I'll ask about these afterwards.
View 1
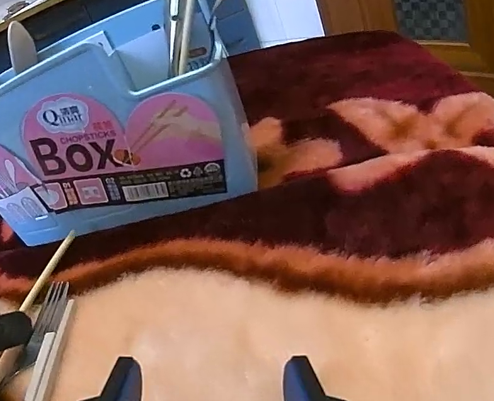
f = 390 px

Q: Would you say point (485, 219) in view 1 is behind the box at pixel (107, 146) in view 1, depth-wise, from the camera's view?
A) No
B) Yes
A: A
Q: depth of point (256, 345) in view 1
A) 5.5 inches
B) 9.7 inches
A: A
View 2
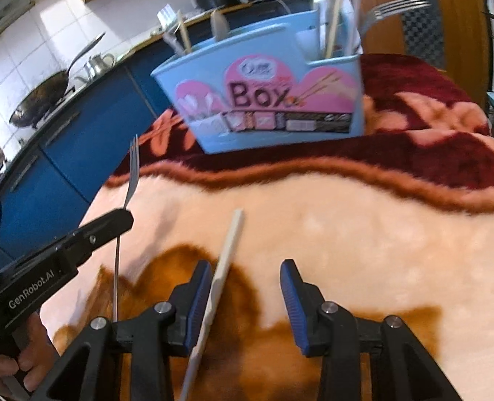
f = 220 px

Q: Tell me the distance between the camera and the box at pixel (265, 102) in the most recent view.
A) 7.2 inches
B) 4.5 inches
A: A
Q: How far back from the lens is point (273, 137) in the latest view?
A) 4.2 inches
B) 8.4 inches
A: B
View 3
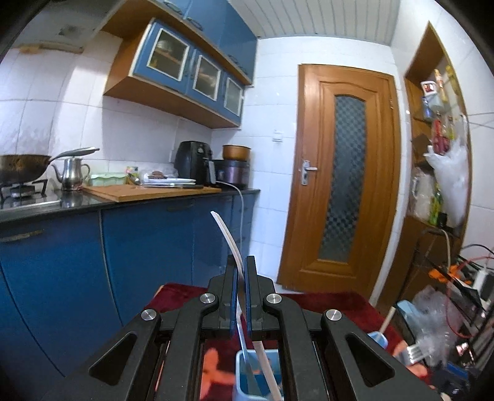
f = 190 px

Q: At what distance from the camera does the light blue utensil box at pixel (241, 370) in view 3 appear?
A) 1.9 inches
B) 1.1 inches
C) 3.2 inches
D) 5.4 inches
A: D
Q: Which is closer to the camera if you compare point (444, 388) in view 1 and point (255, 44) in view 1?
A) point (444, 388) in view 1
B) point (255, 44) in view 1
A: A
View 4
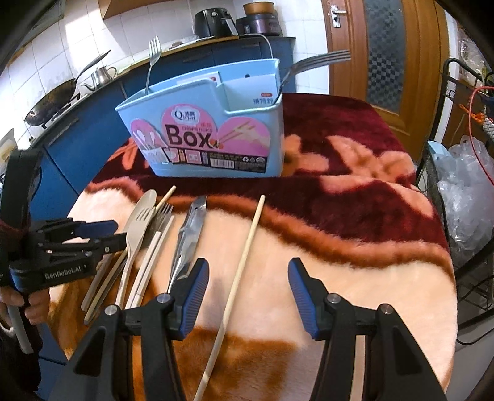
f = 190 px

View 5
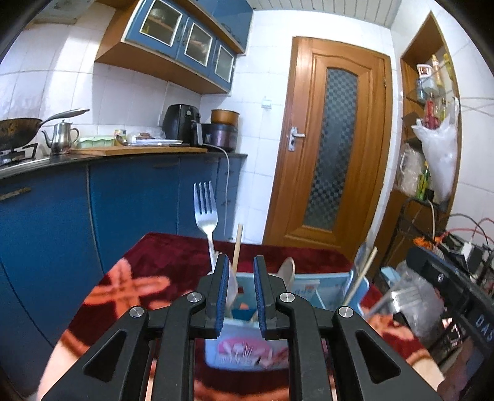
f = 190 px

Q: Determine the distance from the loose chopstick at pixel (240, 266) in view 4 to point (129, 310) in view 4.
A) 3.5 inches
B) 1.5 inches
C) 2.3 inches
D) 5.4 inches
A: A
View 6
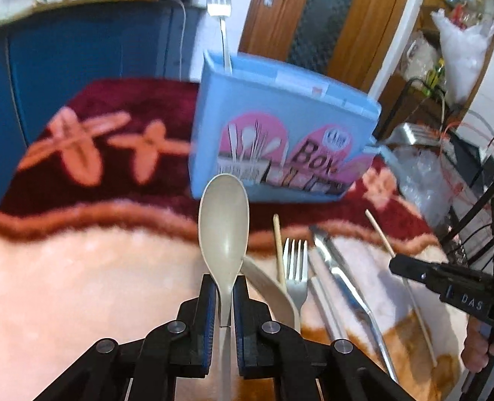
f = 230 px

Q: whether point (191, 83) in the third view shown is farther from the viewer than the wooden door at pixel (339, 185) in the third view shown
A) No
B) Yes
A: A
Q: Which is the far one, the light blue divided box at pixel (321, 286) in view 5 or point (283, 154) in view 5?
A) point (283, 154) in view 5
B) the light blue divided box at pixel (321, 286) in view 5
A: A
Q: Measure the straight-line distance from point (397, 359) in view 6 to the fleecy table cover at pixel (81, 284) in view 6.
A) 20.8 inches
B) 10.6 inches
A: B
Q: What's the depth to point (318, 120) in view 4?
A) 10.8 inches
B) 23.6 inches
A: A
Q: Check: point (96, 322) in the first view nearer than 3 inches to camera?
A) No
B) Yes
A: A
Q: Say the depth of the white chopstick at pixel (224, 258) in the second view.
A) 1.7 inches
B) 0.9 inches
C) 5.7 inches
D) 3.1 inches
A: C
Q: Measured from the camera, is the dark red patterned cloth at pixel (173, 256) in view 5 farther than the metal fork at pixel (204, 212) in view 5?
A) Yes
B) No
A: A
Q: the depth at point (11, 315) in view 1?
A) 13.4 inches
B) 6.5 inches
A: B
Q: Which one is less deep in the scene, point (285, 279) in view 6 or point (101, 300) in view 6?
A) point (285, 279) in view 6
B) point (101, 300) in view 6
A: B
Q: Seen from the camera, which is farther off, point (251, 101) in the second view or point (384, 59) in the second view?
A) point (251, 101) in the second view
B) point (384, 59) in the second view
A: B
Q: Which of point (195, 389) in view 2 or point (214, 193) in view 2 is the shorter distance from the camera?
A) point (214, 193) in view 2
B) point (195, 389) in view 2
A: B
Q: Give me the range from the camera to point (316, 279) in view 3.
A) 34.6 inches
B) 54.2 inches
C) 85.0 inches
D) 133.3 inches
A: B
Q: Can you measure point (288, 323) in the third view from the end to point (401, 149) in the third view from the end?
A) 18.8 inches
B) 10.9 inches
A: B
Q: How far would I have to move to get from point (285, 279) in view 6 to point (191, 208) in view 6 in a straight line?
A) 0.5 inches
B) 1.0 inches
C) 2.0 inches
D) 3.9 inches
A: D
